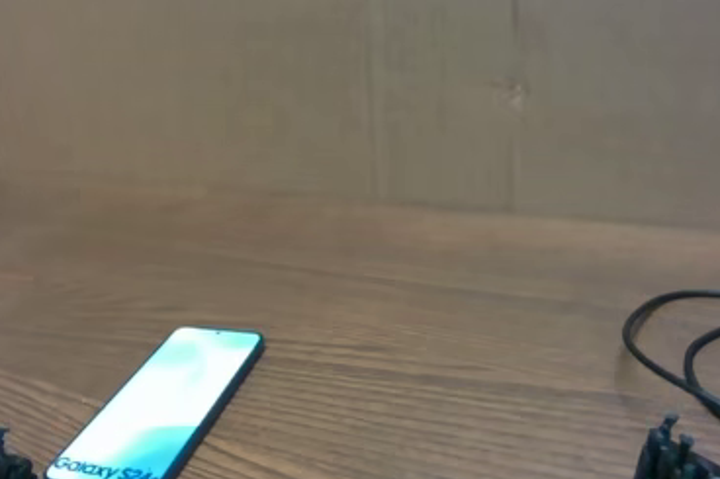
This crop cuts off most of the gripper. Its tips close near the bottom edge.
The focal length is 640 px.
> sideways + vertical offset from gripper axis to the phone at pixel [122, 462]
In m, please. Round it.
left 0.12 / down 0.20
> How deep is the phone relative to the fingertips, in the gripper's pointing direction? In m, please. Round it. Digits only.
0.20
